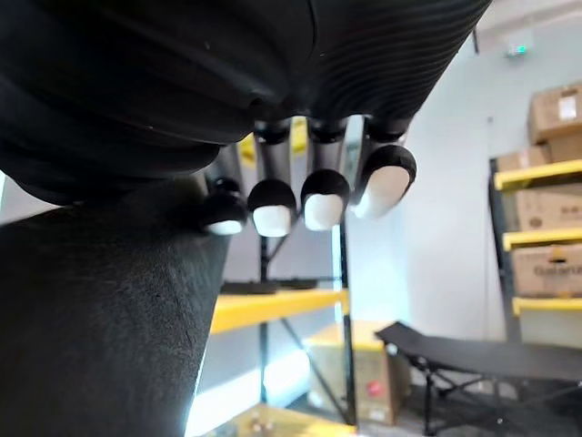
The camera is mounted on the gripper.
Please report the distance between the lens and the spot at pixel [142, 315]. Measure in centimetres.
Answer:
6.1 cm
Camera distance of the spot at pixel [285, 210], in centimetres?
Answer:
10.9 cm
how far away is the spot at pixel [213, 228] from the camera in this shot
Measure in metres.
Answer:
0.097 m
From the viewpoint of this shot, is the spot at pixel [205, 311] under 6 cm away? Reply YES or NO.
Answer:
NO
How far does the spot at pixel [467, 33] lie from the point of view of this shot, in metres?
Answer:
0.065 m
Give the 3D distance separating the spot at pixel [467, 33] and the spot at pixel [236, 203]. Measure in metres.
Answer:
0.079 m
